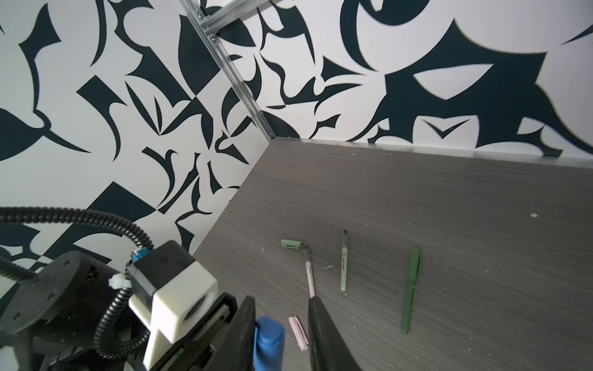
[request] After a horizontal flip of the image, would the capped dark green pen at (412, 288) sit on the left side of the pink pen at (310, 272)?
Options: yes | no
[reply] yes
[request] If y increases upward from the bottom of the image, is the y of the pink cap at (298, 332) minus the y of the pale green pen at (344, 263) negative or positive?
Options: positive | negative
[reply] negative
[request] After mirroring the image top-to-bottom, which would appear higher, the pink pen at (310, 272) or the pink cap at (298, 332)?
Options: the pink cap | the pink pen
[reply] the pink cap
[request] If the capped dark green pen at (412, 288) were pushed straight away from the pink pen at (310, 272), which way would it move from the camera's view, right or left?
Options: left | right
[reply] right
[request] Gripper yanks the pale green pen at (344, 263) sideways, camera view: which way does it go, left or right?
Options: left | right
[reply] left
